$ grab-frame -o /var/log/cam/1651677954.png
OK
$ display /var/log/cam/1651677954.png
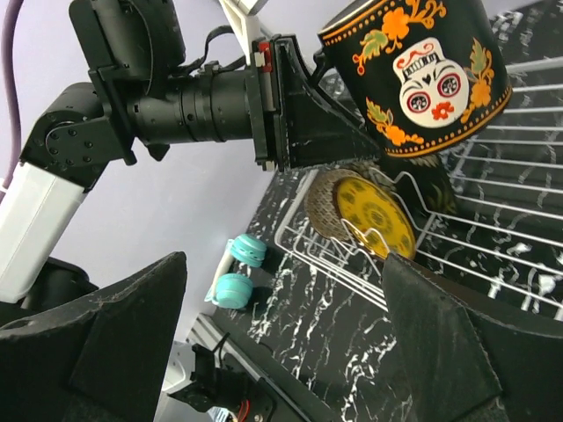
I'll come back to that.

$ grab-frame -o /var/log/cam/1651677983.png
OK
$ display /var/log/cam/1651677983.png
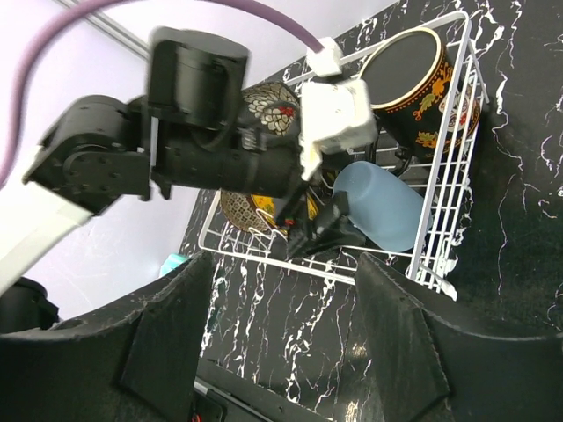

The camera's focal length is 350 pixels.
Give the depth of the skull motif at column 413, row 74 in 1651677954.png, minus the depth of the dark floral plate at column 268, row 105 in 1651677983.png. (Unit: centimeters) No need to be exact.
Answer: -27
